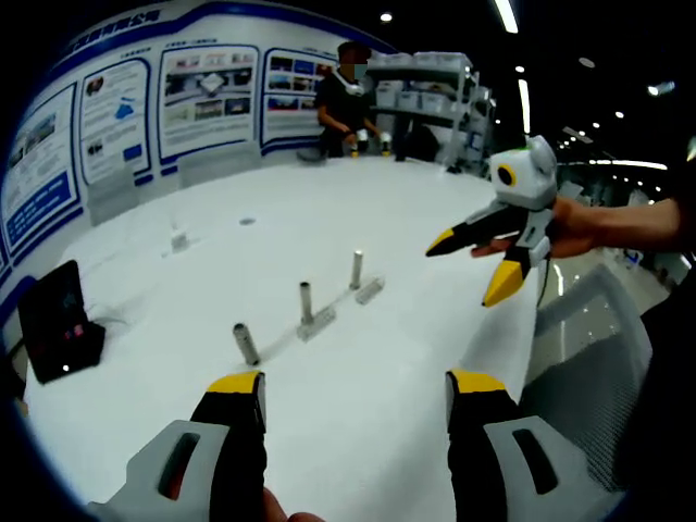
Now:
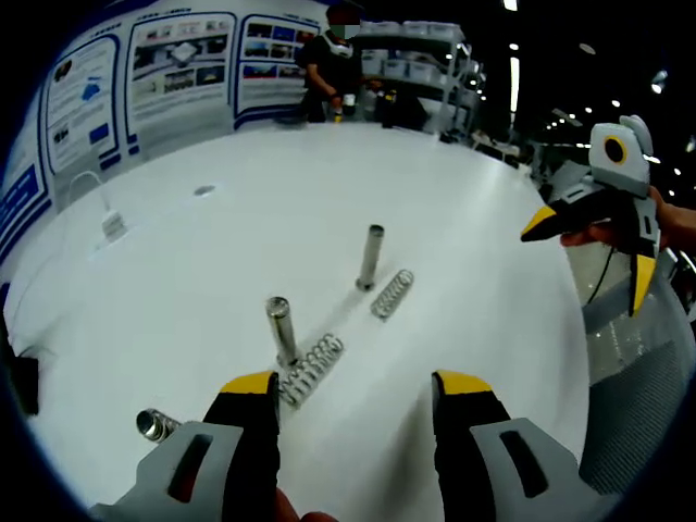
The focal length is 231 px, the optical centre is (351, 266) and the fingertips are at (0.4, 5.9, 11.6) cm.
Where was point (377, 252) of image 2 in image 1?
[360, 266]
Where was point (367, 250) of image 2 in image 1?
[354, 265]
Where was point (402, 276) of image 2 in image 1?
[377, 282]
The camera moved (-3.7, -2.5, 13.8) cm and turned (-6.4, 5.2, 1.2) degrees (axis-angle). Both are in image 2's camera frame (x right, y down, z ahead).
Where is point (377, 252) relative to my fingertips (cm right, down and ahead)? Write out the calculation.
Match in image 1: (360, 266)
Lens distortion: small
Corrected for the turn = (360, 266) rotated by (6.4, -5.2, -1.2) degrees = (339, 240)
Shift in x = 339 - 377 = -38 px
Pixels from centre = 339 - 351 = -12 px
Depth = (focal length * move right - pixels from centre * move ahead) / shift = (231 * (-3.7) - (-12) * 13.8) / (-38) = (-854.7 - (-165.6)) / (-38) = -689.1 / (-38) = 18.1 cm
Right of the camera = (x - centre x) * depth / focal length = (377 - 351) * 18.1 / 231 = 2.0 cm
Down from the camera = (y - centre y) * depth / focal length = (252 - 266) * 18.1 / 231 = -1.1 cm
Offset = (right, down, depth) - fingertips = (2.0, -1.1, 18.1) - (0.4, 5.9, 11.6) = (1.6, -7.0, 6.5) cm
Between the fingers? no
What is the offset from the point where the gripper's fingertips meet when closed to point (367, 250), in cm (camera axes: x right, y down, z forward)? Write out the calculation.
Match in image 1: (354, 265)
Lens distortion: small
Corrected for the turn = (354, 265) rotated by (6.4, -5.2, -1.2) degrees = (333, 239)
Shift in x = 333 - 367 = -34 px
Pixels from centre = 333 - 351 = -18 px
Depth = (focal length * move right - pixels from centre * move ahead) / shift = (231 * (-3.7) - (-18) * 13.8) / (-34) = (-854.7 - (-248.4)) / (-34) = -606.3 / (-34) = 17.8 cm
Right of the camera = (x - centre x) * depth / focal length = (367 - 351) * 17.8 / 231 = 1.2 cm
Down from the camera = (y - centre y) * depth / focal length = (250 - 266) * 17.8 / 231 = -1.2 cm
Offset = (right, down, depth) - fingertips = (1.2, -1.2, 17.8) - (0.4, 5.9, 11.6) = (0.8, -7.1, 6.2) cm
Between the fingers? no
